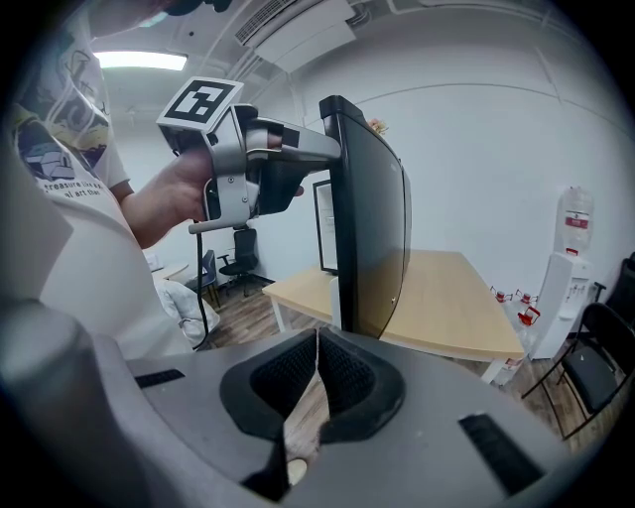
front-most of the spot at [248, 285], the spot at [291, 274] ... spot at [291, 274]
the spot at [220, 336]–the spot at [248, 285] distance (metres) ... 1.3
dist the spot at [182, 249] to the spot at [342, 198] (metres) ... 2.9
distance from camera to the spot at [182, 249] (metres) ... 1.9
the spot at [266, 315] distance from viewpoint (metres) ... 1.7
